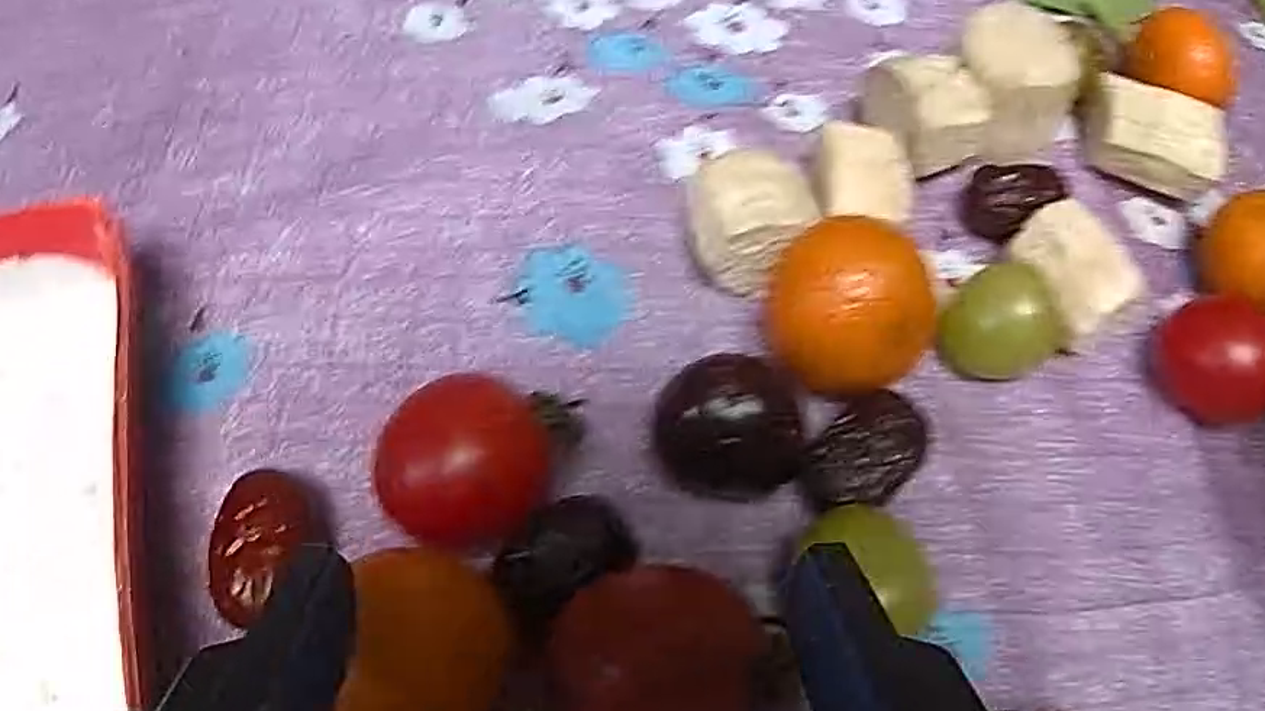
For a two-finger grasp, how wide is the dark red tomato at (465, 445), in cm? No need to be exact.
3 cm
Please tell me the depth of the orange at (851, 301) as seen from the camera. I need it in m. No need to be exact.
0.16 m
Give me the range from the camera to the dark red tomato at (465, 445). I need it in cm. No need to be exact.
15 cm
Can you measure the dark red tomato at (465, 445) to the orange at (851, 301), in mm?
74 mm
